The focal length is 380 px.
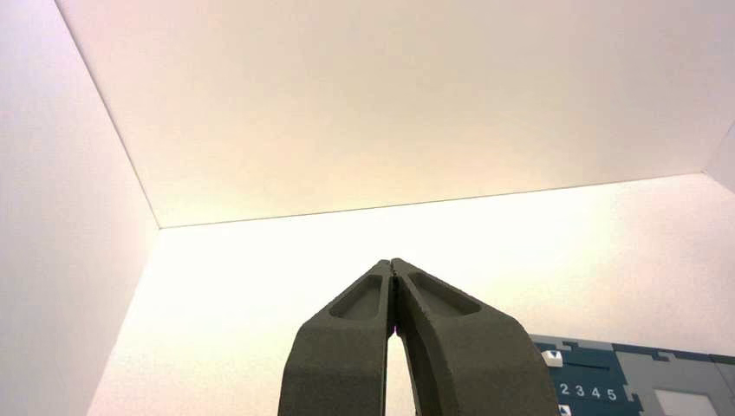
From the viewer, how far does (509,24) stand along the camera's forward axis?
55.5 centimetres

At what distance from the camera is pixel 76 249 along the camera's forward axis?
17.82 inches

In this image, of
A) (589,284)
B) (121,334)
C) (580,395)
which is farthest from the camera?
(589,284)

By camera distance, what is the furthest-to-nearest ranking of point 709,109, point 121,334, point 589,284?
point 709,109 > point 589,284 > point 121,334

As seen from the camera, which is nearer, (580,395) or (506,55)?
(580,395)

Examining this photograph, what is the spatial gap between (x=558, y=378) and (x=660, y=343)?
9.36 inches

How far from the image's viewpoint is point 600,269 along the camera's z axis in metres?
0.607

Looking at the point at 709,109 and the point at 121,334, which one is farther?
the point at 709,109

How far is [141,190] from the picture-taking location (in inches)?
24.79

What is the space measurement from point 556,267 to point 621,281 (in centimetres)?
9.5

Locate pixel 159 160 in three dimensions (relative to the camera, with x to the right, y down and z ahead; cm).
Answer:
(-33.8, -7.9, 60.8)

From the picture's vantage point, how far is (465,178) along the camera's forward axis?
723 mm

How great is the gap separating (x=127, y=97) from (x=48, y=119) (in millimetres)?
130

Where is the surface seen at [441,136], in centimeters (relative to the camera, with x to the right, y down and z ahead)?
(13.1, -12.8, 65.7)

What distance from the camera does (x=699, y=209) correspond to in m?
0.721

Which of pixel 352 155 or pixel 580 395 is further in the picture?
pixel 352 155

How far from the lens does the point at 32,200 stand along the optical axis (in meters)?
0.390

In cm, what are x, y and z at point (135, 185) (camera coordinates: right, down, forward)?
(-37.6, -3.8, 60.8)

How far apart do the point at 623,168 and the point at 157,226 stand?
0.922 m

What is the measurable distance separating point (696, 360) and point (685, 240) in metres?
0.347

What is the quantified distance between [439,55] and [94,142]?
50.6 centimetres

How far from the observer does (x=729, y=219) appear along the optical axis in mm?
697

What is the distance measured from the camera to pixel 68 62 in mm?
464
